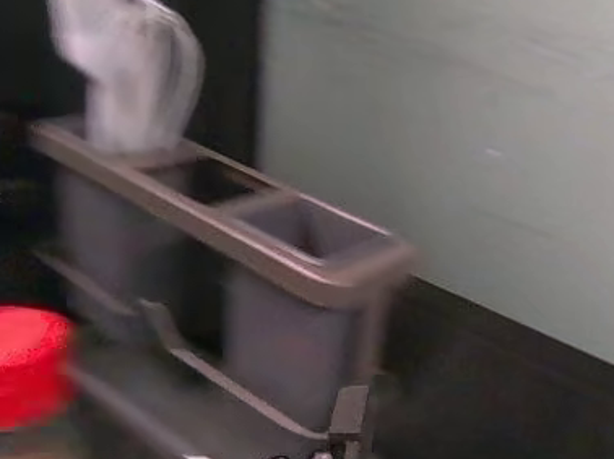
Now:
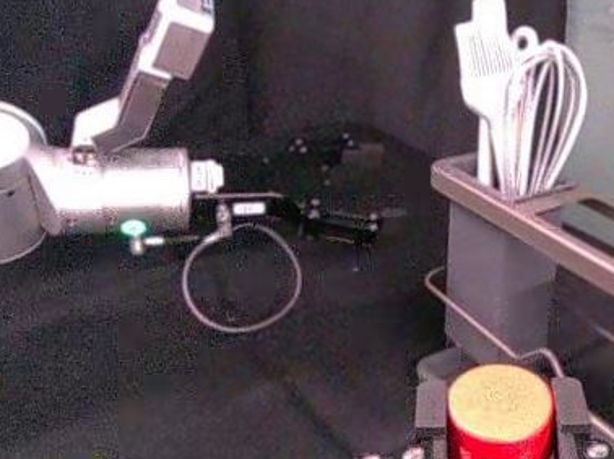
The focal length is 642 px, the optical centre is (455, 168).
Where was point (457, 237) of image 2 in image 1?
[75, 203]
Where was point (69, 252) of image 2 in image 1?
out of view
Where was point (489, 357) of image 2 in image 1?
[109, 322]
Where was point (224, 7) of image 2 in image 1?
out of view
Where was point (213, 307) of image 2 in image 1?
out of view
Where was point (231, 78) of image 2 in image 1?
out of view
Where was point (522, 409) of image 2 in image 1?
moved
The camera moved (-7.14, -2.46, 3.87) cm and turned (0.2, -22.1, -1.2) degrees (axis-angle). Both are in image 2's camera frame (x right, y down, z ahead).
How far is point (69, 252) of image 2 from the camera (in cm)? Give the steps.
Same point in image 1: out of view, so can't triangulate
Depth ~ 56.7 cm
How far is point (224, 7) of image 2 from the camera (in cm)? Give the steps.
Same point in image 1: out of view, so can't triangulate
Depth ~ 78.6 cm
